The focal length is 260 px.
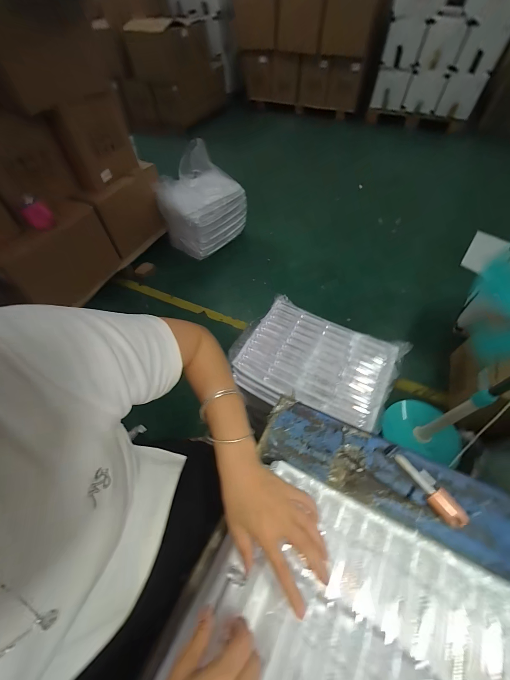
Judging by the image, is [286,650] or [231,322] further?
[231,322]

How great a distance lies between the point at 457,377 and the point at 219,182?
5.098ft

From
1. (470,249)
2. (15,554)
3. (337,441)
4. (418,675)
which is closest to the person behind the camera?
(15,554)

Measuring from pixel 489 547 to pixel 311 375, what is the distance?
1.504ft

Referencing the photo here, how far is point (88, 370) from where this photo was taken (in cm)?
19.1

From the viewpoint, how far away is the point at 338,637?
26.7 cm

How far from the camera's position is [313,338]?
32.59 inches

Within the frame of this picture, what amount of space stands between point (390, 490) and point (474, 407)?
22.02 inches

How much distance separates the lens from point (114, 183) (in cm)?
132.9

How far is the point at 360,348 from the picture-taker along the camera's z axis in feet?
2.628

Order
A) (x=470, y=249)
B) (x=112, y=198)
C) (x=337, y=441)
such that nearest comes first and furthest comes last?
1. (x=337, y=441)
2. (x=470, y=249)
3. (x=112, y=198)

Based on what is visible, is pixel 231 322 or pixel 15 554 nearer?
pixel 15 554

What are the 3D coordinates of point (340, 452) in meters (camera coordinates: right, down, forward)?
(0.140, 0.184, 0.432)

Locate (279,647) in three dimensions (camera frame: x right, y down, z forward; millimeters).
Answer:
(25, 310, 265)

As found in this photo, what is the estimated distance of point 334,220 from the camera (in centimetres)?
191.4

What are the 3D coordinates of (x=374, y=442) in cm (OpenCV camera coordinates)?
(19.8, 16.9, 43.6)

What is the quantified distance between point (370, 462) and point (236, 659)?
0.944 feet

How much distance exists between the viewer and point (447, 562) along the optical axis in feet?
0.958

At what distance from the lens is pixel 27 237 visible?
109.8 cm

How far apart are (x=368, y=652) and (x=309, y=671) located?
0.061 metres

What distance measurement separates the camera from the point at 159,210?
1.437 metres

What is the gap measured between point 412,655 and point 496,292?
4.394ft

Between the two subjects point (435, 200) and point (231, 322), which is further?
point (435, 200)
